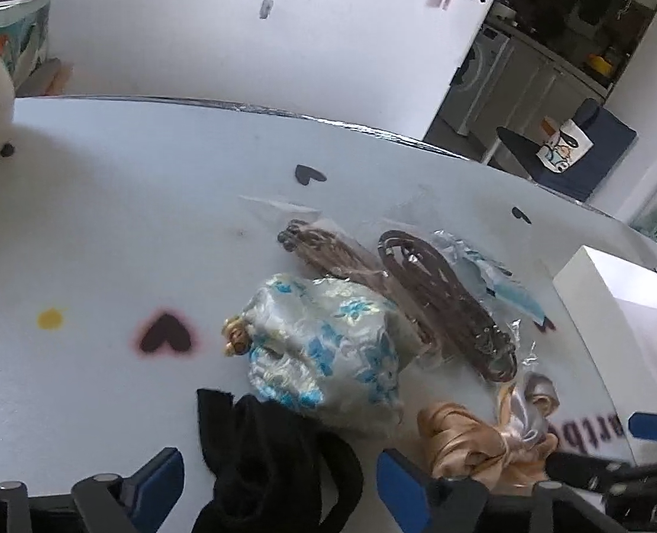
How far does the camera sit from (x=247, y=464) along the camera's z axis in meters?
0.12

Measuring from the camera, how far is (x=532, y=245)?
1.414 ft

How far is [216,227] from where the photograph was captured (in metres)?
0.28

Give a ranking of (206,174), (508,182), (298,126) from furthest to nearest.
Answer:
(508,182), (298,126), (206,174)

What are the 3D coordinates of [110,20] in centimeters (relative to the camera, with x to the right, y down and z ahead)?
(-52.2, -67.0, 91.6)

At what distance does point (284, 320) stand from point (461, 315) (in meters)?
0.13

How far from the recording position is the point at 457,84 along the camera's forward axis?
2.85 metres

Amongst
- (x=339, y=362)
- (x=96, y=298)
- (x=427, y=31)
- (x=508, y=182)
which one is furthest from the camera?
(x=427, y=31)

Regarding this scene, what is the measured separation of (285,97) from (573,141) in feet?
3.82

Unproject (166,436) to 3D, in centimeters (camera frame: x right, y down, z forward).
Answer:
(-7.0, 7.2, 17.1)

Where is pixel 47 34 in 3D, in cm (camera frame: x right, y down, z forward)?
(-68.0, -64.9, 85.7)

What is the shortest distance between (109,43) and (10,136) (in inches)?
35.03

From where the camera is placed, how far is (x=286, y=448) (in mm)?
129

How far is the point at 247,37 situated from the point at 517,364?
1088 millimetres

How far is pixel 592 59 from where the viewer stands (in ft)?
6.02

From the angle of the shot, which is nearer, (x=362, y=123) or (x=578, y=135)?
(x=362, y=123)

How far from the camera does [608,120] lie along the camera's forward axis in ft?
4.89

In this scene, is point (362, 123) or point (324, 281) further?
point (362, 123)

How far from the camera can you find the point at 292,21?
3.466 ft

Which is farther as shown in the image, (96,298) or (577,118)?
(577,118)

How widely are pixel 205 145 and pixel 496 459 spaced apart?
30.7 cm

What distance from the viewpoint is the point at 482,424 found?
19.3 cm

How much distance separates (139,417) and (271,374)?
63mm
